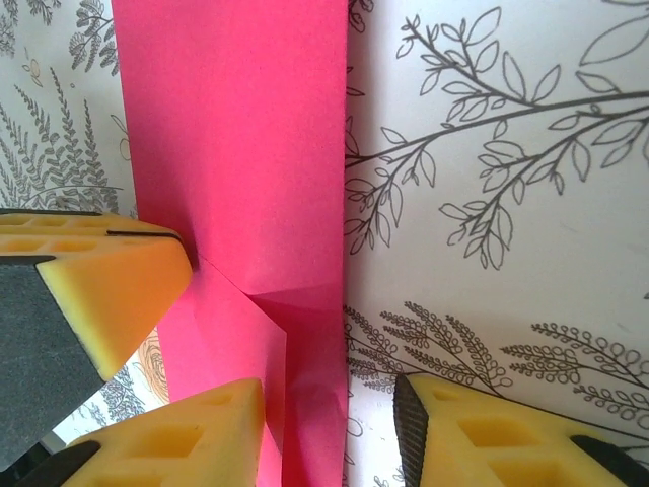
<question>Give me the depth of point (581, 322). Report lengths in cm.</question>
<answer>around 6.7 cm</answer>
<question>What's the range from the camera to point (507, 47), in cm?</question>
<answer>around 6.4 cm</answer>
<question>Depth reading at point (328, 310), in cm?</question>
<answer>around 9.8 cm</answer>
